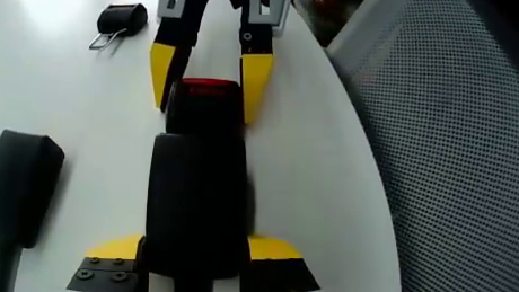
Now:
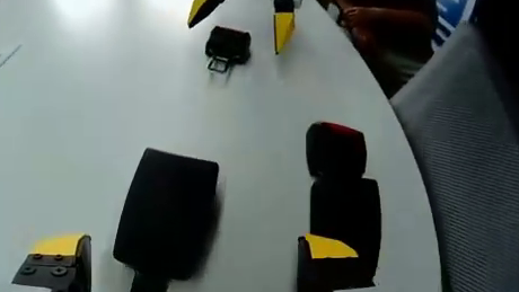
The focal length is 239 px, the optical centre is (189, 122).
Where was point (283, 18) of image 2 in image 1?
moved
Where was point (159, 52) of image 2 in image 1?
[64, 35]
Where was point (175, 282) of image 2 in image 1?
[27, 245]
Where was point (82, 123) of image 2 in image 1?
out of view
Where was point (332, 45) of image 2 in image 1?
out of view
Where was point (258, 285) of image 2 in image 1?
hidden
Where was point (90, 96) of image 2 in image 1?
[0, 86]
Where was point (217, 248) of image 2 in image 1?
[63, 214]
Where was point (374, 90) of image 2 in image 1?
[306, 35]
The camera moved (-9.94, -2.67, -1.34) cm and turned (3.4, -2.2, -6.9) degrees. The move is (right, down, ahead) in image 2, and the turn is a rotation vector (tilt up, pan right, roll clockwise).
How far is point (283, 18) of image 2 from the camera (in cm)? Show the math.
In image 1: it moved, so can't triangulate
Estimated depth ≈ 23.9 cm
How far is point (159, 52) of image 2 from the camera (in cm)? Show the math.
In image 1: (64, 35)
Lens distortion: too large to triangulate
Estimated depth ≈ 28.6 cm
